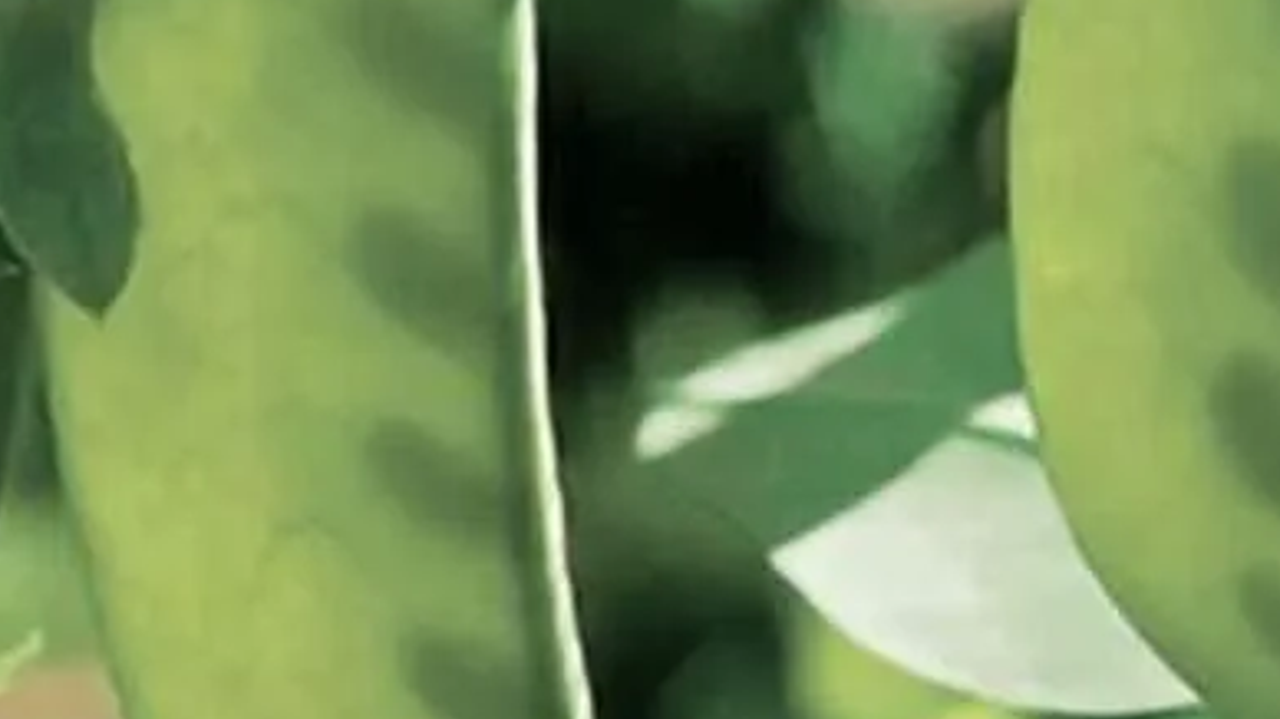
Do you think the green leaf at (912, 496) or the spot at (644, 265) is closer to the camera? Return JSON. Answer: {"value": "green leaf at (912, 496)"}
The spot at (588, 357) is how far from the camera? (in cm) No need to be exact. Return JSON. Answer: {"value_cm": 44}
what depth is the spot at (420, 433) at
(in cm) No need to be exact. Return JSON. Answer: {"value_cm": 28}
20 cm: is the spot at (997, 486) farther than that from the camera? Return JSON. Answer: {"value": true}
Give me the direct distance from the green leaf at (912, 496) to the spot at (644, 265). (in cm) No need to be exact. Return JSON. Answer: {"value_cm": 12}
